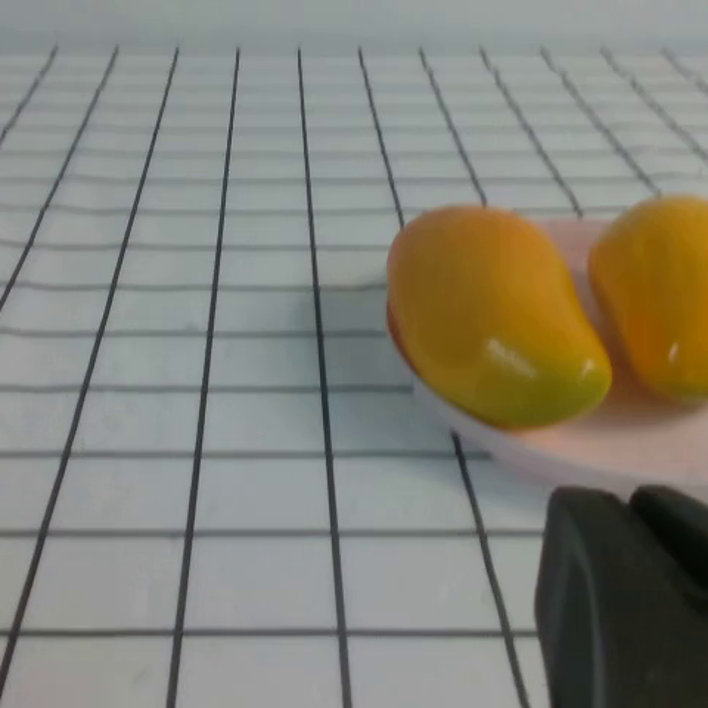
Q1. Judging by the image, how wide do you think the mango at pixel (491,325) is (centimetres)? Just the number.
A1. 6.4

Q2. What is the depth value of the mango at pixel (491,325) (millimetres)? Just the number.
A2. 305

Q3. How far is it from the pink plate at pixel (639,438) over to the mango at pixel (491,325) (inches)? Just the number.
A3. 3.1

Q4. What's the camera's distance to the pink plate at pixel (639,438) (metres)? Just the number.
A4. 0.333

